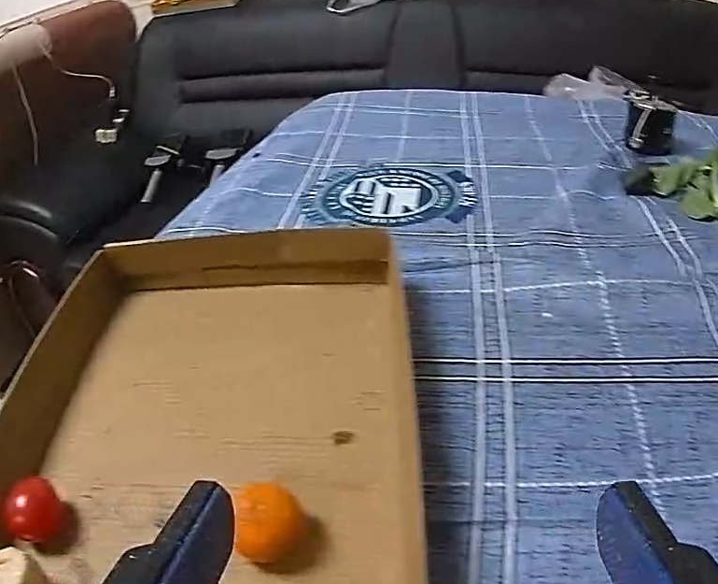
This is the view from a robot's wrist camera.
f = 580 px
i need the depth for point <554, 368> 311 millimeters
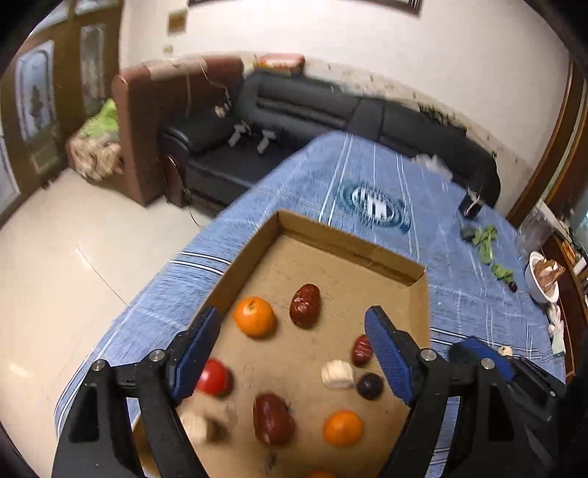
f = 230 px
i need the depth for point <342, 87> 1079 millimeters
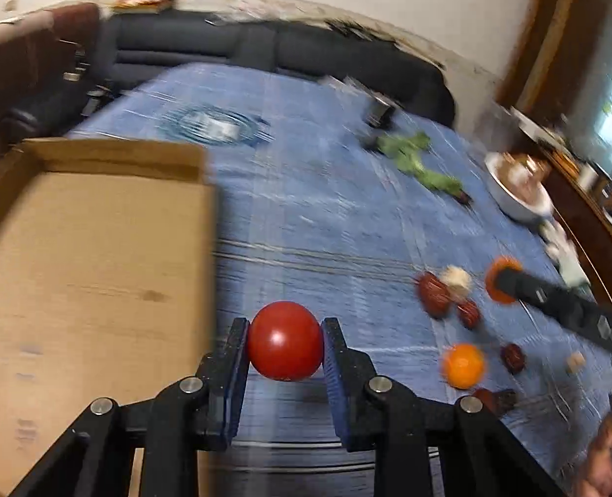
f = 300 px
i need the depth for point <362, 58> 1143 millimeters
